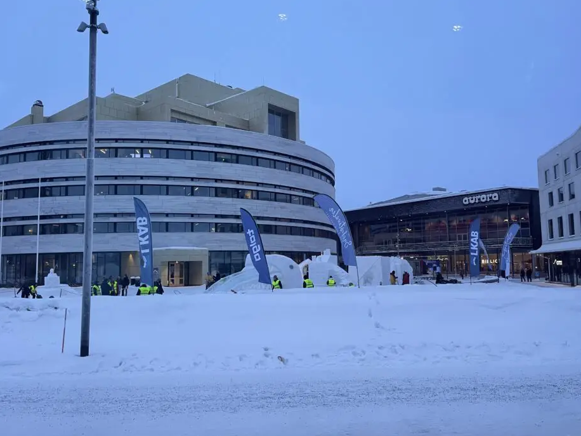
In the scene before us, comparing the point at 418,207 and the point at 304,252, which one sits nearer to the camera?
the point at 304,252

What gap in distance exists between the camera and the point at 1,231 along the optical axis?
47045mm

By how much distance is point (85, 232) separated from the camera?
426 inches

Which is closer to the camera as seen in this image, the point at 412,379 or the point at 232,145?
the point at 412,379

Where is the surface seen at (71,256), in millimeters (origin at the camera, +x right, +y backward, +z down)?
(-22664, -50113, 3932)

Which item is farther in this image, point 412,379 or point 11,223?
point 11,223

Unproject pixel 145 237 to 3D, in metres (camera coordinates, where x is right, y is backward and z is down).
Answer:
(-6.23, -20.88, 0.84)

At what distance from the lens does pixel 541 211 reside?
4641 cm

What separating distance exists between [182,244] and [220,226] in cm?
468

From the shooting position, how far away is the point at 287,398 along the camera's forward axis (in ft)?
25.5

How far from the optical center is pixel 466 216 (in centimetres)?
7454

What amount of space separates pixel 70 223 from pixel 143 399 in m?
47.0

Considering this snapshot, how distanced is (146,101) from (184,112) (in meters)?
10.3

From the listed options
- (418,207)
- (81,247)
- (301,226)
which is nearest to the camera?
(81,247)

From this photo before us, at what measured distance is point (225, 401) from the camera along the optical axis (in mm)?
7652

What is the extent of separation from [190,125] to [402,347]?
45652mm

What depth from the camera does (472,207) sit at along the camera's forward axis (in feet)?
236

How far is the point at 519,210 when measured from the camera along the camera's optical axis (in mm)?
69400

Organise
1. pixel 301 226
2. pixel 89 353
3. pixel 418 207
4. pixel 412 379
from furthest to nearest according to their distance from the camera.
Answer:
pixel 418 207 > pixel 301 226 > pixel 89 353 > pixel 412 379

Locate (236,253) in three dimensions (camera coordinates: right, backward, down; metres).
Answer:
(-5.98, -53.66, 3.90)

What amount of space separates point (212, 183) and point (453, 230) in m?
40.9

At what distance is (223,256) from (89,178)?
140 ft

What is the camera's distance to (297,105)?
68271 mm
